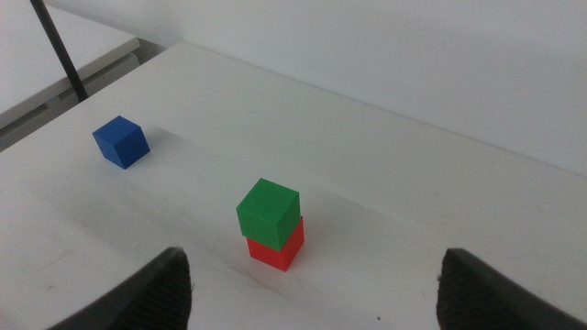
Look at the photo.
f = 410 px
What is the depth gap between the gripper fingertips and the red cube at column 282, row 258, along the approach direction only? 0.315 metres
What is the depth gap between the gripper fingertips and the green cube at column 269, row 209, along the approach direction only? 0.299 metres
From the jaws, how far left or right is the green cube at column 269, row 209? 0.034 metres left
